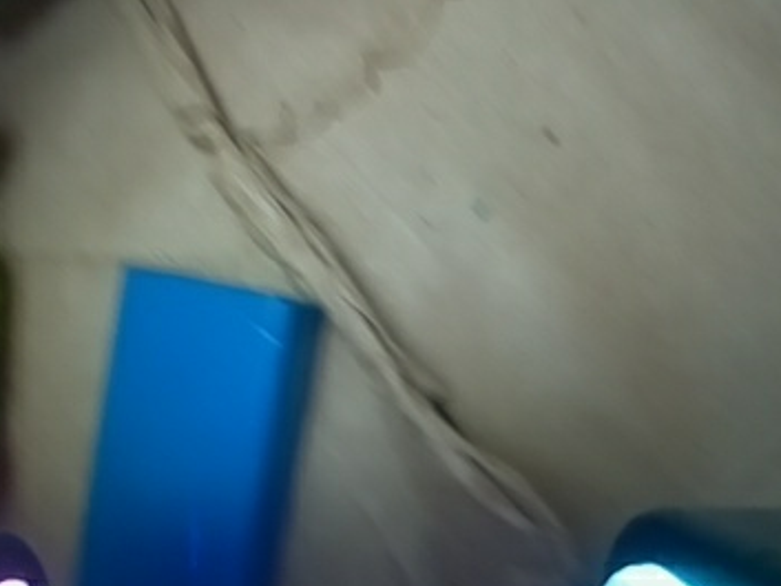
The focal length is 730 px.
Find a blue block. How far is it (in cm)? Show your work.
Pixel: (213, 359)
Edges: (93, 469), (285, 502)
Size in the image = sqrt((285 - 93)^2 + (502 - 469)^2) = 195 px
True size ≈ 3.2 cm
Distance from the camera = focal length * true size / size in the image = 730 * 3.2 / 195 = 12.0 cm
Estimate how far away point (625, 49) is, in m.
0.120
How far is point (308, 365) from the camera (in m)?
0.121
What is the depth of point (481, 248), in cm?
12.4
